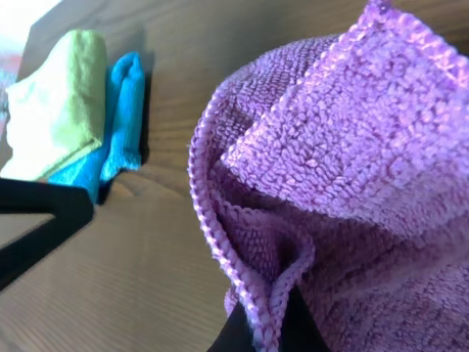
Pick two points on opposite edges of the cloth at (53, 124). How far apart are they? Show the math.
Actual span ≈ 13.7 cm
Endpoints: (50, 174), (61, 38)
Apparent span = √((61 - 50)² + (174 - 38)²) = 136 px
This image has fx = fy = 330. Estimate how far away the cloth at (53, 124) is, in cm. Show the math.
Depth = focal length × actual span / apparent span = 330 × 13.7 / 136 = 33.2 cm
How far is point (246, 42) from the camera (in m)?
0.257
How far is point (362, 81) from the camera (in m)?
0.092
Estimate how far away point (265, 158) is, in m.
0.104
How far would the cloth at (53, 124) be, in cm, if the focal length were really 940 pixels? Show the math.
Depth = focal length × actual span / apparent span = 940 × 13.7 / 136 = 94.7 cm
